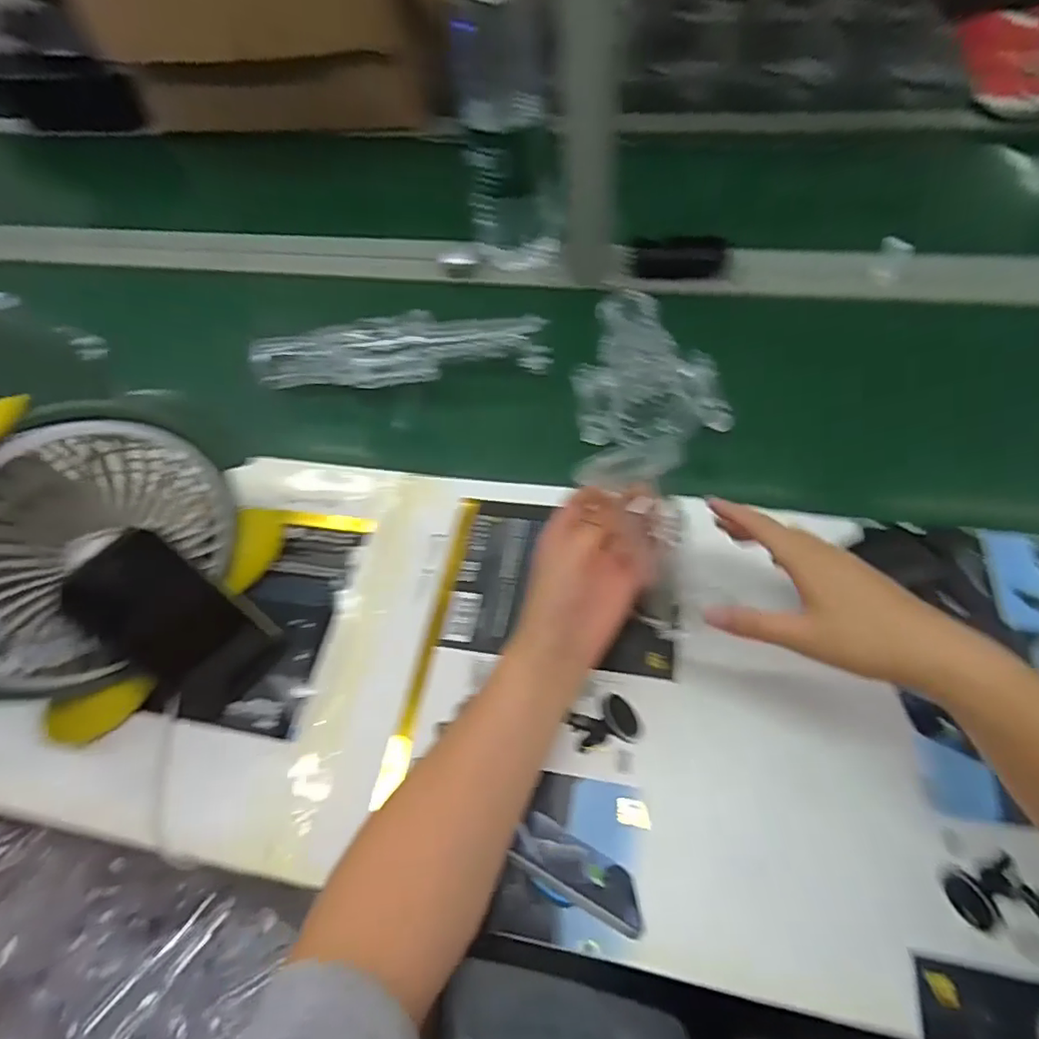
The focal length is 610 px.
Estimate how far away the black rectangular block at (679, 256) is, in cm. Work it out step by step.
Opposite edges: (630, 258), (727, 258)
Real size ≈ 11.5 cm
Size in pixels = 727 − 630 = 97 px
Depth = focal length × real size ÷ size in pixels = 610 × 11.5 ÷ 97 = 72.3 cm
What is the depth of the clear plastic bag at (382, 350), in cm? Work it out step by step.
Opposite edges: (248, 360), (545, 330)
Real size ≈ 31.0 cm
Size in pixels = √((545 − 248)² + (360 − 330)²) = 299 px
Depth = focal length × real size ÷ size in pixels = 610 × 31.0 ÷ 299 = 63.2 cm
